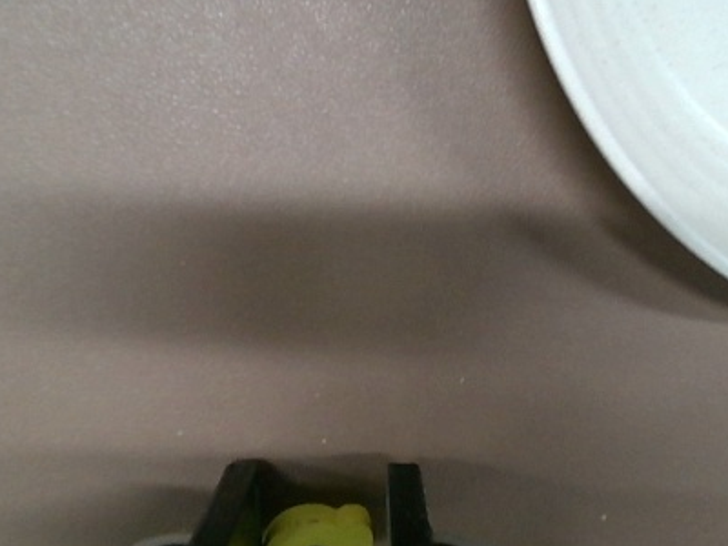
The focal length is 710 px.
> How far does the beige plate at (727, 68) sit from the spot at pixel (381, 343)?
around 0.095 m
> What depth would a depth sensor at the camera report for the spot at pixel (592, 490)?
around 0.170 m
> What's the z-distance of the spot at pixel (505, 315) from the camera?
around 0.161 m
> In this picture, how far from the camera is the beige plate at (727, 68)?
around 0.146 m
